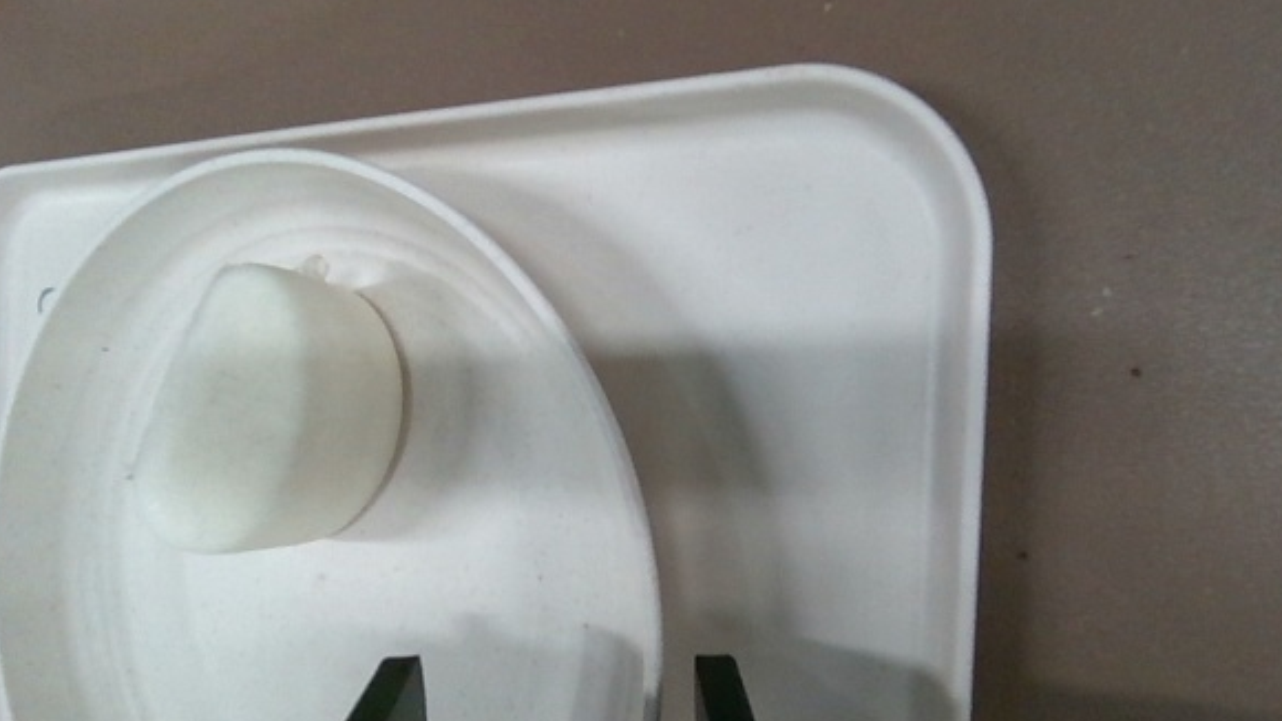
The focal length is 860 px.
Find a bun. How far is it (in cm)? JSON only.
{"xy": [277, 408], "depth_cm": 17.1}
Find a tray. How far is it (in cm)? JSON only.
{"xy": [805, 341], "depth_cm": 16.7}
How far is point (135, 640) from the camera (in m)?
0.242
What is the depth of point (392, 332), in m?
0.212
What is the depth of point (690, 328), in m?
0.177
